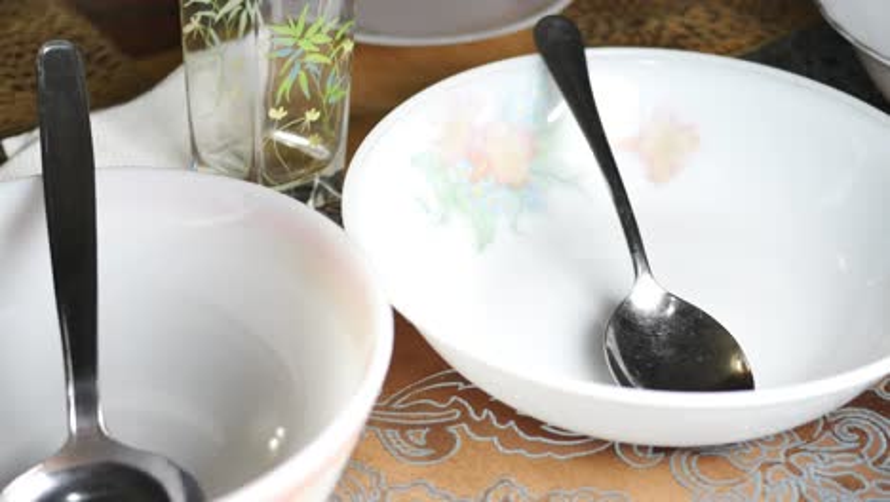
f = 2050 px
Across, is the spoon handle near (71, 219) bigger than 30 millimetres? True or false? False
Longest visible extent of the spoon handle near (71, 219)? 138 millimetres
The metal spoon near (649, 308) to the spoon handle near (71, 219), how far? 238 millimetres
